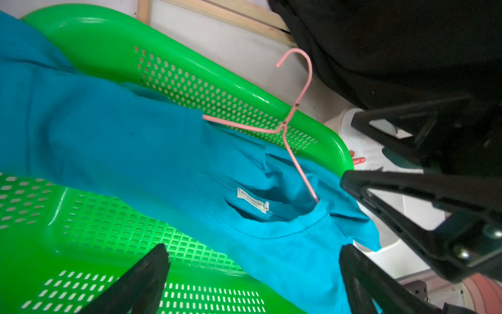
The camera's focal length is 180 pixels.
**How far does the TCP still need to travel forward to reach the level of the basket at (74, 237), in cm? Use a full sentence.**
Projected onto the approach axis, the distance from the fingertips to the basket at (74, 237) comes to 7.5 centimeters.

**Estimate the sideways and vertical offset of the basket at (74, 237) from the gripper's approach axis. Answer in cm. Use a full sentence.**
To line the gripper up with the basket at (74, 237) in its own frame, it should move 20.1 centimeters to the left and 8.0 centimeters down.

